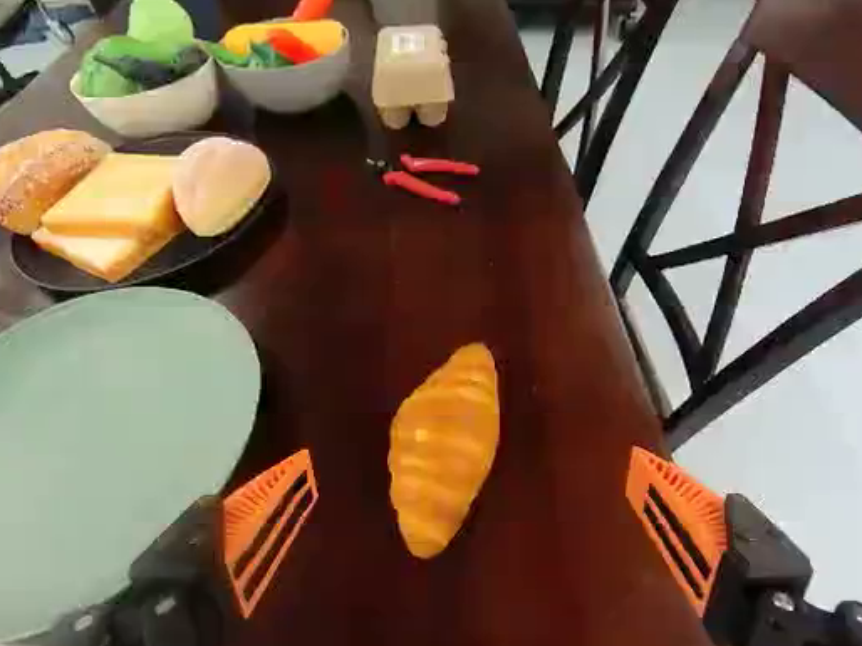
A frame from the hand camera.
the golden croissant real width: 62 mm
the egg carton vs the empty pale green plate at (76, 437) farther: the egg carton
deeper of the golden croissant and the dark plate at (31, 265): the dark plate
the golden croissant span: 114 mm
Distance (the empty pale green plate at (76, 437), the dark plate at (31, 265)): 217 mm
